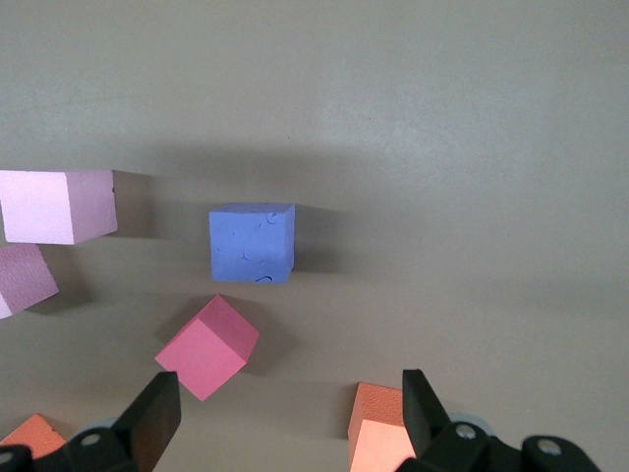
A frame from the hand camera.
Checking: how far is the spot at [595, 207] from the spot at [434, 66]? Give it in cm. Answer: 19.5
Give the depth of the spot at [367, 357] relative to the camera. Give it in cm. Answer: 38.9
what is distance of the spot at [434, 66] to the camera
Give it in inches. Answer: 12.8
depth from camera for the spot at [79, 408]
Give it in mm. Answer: 421
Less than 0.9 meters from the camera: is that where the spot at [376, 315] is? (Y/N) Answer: Y
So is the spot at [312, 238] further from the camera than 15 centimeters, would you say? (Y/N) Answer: Y
